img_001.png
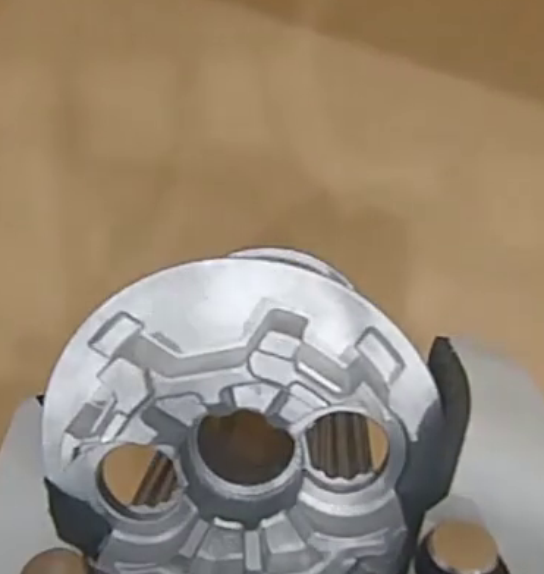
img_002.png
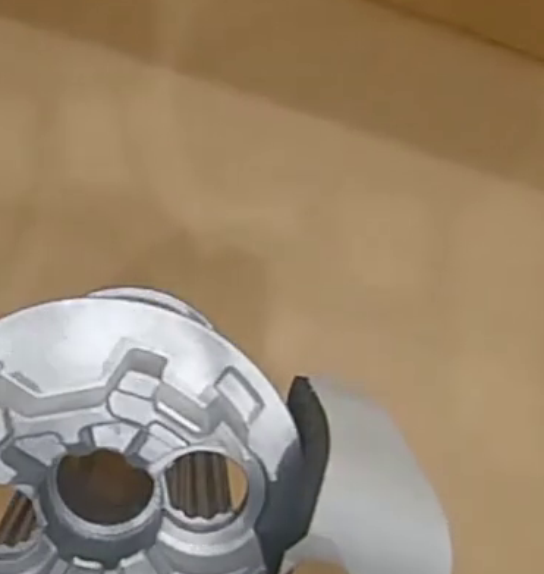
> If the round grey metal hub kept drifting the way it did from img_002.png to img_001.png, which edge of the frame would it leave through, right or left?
Right.
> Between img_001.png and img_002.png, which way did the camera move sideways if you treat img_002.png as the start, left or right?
Left.
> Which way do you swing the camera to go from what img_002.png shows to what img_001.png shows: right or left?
Left.
